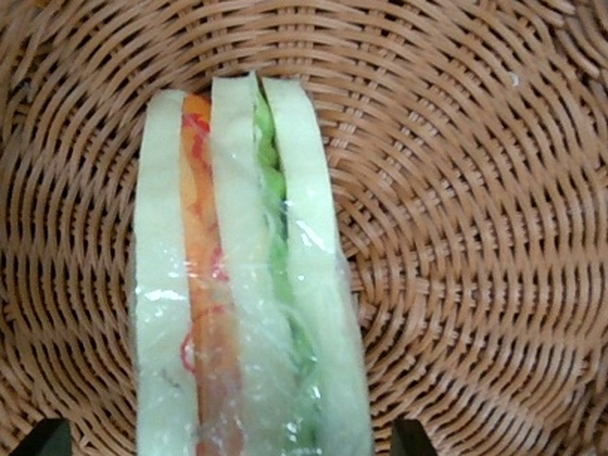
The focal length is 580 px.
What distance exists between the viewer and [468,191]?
7.39 inches

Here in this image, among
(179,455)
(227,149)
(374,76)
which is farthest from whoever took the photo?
(374,76)

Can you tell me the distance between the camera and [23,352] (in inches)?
8.02

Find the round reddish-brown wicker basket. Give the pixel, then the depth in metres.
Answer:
(496, 179), 0.187 metres

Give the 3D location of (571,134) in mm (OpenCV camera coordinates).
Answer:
(83, -29, 183)

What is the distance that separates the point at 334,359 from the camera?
13.0 centimetres

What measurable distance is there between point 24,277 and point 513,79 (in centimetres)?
17.5

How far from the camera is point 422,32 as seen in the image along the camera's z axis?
0.181m

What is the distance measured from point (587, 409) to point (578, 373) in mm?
13

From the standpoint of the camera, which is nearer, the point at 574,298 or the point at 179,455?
the point at 179,455

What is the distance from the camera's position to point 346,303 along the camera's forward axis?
0.138m

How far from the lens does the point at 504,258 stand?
0.191 meters

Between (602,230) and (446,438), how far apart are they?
8.8 cm

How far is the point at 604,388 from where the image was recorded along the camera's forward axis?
0.648ft

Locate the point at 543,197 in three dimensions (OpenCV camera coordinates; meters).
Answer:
(0.075, -0.010, 0.186)

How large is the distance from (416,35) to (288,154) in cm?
6.2

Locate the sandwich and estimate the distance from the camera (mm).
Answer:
[245,328], 127 mm

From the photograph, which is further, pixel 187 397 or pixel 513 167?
pixel 513 167

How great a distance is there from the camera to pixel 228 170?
144mm
